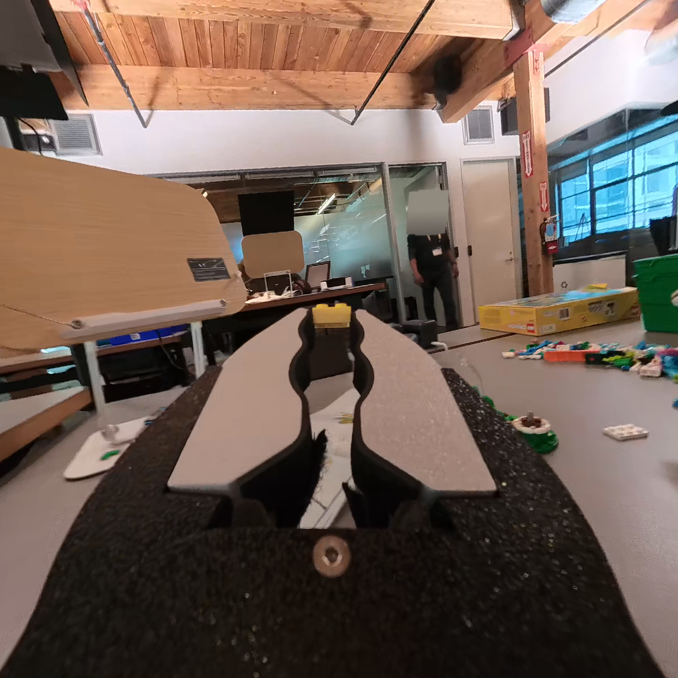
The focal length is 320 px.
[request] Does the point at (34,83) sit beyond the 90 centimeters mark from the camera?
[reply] no
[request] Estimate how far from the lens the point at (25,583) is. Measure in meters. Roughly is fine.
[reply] It's 0.20 meters away.
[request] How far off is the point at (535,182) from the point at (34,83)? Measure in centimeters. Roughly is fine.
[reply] 402 centimeters or so.
